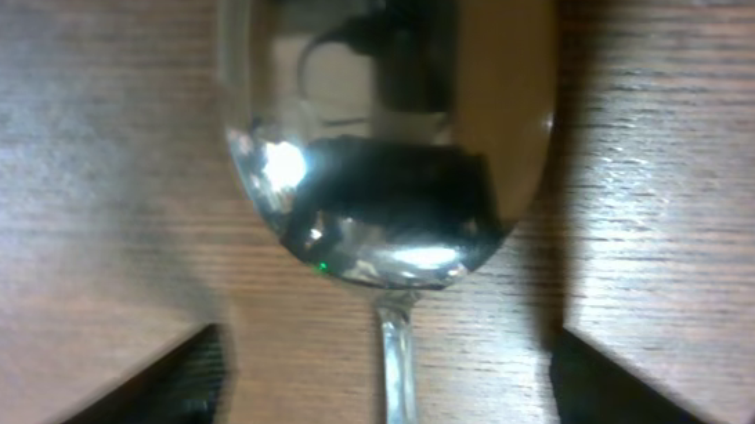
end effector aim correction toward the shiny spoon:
right 0.1 centimetres and up 6.4 centimetres
